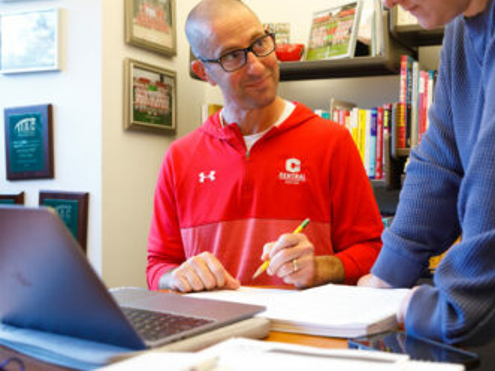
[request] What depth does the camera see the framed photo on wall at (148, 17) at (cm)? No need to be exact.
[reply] It's roughly 286 cm from the lens.
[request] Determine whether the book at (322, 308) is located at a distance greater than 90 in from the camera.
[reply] no
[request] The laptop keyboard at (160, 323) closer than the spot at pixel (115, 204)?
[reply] yes
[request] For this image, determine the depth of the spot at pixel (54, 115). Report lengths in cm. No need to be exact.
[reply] Estimated at 274 cm.
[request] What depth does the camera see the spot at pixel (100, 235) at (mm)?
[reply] Its depth is about 2662 mm.
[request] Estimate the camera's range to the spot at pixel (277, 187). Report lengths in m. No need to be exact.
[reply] Roughly 2.04 m from the viewpoint.
